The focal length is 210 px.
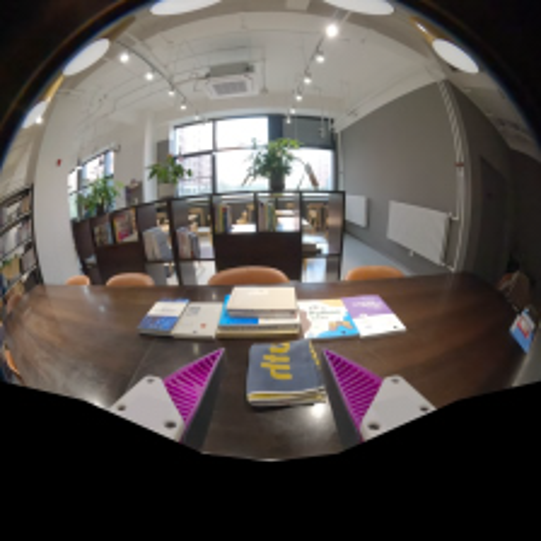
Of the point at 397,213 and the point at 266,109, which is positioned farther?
the point at 266,109

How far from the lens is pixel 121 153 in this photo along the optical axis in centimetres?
445.0

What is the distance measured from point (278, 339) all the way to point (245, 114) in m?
6.340

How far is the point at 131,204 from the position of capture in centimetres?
505.5

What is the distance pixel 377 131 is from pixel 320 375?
4504 millimetres

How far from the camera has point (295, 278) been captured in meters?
1.840

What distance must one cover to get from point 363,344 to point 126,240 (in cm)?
215.9

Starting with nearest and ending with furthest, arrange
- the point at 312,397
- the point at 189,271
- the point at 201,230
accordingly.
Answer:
the point at 312,397 → the point at 189,271 → the point at 201,230

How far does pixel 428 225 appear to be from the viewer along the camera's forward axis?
2.237 metres

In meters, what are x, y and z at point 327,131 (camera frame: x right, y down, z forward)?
(1.667, -4.093, 5.119)

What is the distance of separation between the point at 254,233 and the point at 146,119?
19.623 ft

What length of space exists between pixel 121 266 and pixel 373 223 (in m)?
4.517

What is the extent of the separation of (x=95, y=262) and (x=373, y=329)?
2707mm

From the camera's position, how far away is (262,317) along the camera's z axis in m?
0.665

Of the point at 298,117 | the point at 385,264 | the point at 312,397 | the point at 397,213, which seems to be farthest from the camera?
the point at 298,117

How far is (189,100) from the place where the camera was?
412.4 cm

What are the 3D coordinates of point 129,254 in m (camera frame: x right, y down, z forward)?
(-1.430, -0.152, 1.781)

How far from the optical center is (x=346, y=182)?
17.115 ft

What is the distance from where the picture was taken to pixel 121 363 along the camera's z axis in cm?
48.7

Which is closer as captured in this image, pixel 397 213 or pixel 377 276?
pixel 377 276

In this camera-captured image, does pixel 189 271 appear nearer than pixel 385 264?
Yes

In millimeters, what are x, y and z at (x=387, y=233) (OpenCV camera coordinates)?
(2148, -677, 3434)

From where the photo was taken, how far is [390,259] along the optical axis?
3.544 meters
